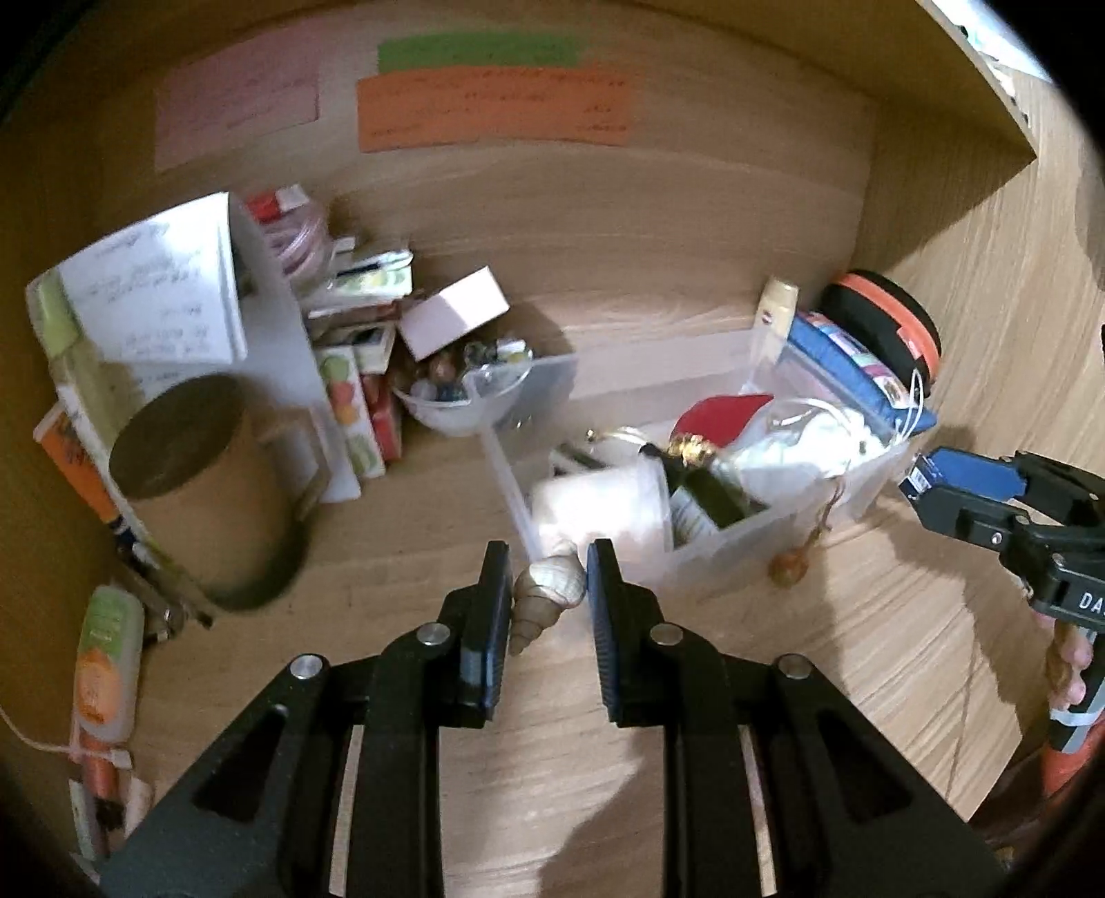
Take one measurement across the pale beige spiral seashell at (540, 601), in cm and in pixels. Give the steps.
Actual span ≈ 1.7 cm
Edges: (518, 575), (557, 621)
Span in pixels = sqrt((557 - 518)^2 + (621 - 575)^2) = 60 px
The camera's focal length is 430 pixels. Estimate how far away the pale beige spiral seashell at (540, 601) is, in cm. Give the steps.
Distance = focal length * actual span / span in pixels = 430 * 1.7 / 60 = 12.2 cm
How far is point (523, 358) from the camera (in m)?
0.302
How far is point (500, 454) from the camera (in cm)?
20.6
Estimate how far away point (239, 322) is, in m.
0.129
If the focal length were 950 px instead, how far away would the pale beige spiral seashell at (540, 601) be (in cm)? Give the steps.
Distance = focal length * actual span / span in pixels = 950 * 1.7 / 60 = 26.9 cm
